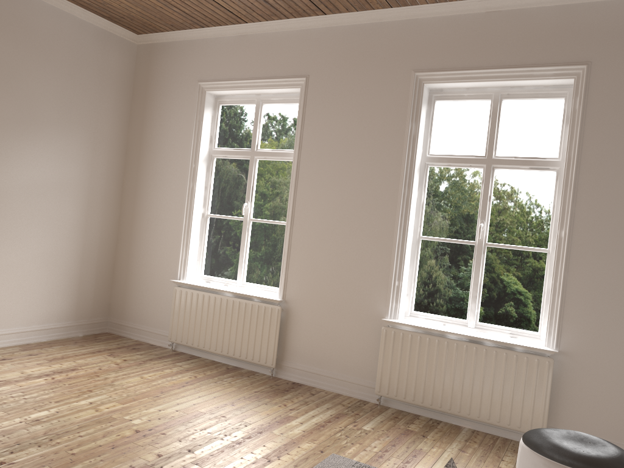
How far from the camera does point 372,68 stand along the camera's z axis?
4.38 metres

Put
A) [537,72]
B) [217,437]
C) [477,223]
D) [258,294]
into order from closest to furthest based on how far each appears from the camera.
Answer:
[217,437] < [537,72] < [477,223] < [258,294]

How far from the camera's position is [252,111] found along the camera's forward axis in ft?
17.0

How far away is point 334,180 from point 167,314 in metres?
2.18

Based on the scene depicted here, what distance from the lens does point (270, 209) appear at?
5031 millimetres

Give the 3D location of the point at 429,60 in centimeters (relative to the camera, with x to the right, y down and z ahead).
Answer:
(90, -134, 415)

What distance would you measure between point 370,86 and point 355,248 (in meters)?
1.32

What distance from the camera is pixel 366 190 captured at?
14.3 feet

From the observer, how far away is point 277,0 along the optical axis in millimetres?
4336

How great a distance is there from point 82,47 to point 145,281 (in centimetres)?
231

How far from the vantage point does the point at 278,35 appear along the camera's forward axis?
482 cm

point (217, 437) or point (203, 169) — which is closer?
point (217, 437)

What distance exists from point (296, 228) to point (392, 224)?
2.84 ft

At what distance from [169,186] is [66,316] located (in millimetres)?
1592

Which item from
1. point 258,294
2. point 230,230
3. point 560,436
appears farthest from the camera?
point 230,230

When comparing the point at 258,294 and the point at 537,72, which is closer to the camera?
the point at 537,72

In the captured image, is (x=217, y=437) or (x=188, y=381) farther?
(x=188, y=381)

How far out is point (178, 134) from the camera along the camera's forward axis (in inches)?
210

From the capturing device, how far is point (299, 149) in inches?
184

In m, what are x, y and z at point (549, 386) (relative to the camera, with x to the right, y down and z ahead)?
(1.58, 1.01, 3.59)

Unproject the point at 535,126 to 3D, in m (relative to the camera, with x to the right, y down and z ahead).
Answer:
(1.64, -0.79, 3.97)

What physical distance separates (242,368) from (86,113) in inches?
112

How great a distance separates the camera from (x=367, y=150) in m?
4.36
